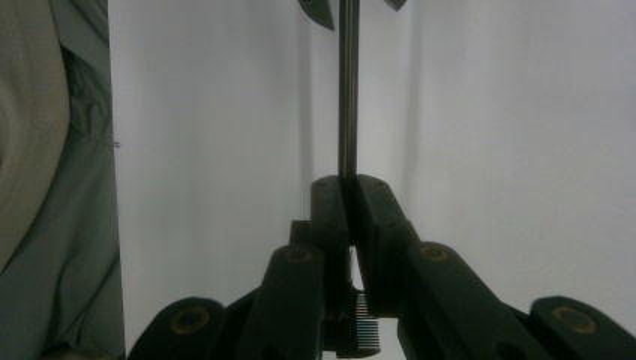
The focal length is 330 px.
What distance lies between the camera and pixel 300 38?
6.04 inches

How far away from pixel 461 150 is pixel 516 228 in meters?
0.047

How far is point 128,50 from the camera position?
159 mm

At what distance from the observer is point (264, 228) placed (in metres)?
0.164

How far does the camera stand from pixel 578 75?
0.148 metres

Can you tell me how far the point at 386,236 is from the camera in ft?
0.247

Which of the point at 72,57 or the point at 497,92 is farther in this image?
the point at 72,57

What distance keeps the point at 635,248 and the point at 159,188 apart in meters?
0.233

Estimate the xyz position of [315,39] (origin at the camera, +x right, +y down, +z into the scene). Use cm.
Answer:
(-0.1, -6.6, 15.3)

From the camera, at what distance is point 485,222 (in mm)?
157

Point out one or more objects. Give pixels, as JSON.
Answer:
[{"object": "thin black rod", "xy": [345, 90]}]

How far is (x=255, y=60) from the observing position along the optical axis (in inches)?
6.13

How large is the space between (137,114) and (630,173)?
0.780ft

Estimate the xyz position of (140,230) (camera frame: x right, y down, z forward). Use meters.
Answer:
(-0.092, 0.026, 0.169)

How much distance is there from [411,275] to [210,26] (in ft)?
0.480

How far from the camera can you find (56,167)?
0.229m
